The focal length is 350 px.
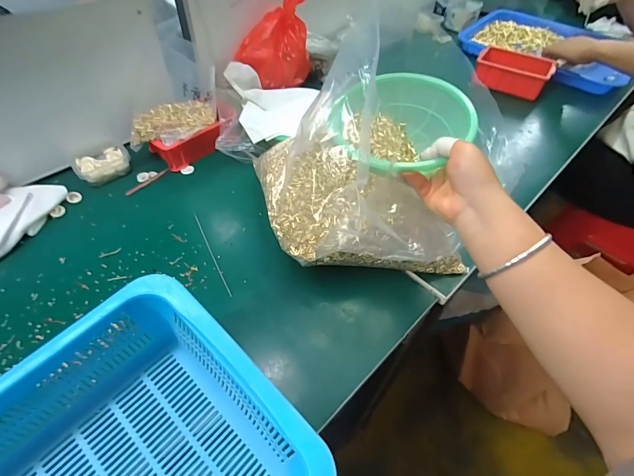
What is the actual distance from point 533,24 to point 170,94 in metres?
1.106

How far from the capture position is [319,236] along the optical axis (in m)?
0.407

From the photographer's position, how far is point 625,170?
0.849m

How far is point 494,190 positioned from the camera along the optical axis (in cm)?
32.6

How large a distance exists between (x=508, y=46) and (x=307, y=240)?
3.132ft

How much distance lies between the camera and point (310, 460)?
0.255m

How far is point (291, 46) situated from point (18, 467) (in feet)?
2.366

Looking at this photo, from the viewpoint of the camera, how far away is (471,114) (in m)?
0.398

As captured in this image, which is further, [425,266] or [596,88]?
[596,88]

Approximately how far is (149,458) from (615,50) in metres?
1.024

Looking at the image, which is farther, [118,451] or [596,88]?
[596,88]

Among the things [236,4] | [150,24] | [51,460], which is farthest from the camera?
[236,4]

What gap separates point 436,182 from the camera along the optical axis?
38.3cm

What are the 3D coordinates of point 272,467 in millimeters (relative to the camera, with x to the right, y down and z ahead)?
(-41, 206, 323)

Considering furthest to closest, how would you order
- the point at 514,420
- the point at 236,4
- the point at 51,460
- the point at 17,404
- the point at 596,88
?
the point at 514,420
the point at 596,88
the point at 236,4
the point at 51,460
the point at 17,404

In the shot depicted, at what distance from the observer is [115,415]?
33.2 centimetres

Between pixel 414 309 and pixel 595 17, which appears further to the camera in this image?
pixel 595 17

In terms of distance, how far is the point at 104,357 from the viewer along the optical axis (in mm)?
325

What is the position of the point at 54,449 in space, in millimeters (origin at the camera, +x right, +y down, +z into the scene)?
(-236, 189, 314)

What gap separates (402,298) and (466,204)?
0.657 ft

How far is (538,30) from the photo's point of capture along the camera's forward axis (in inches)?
40.50

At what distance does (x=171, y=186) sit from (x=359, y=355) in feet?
1.293

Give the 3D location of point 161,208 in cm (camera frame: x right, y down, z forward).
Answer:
(-24.4, -4.6, 53.6)
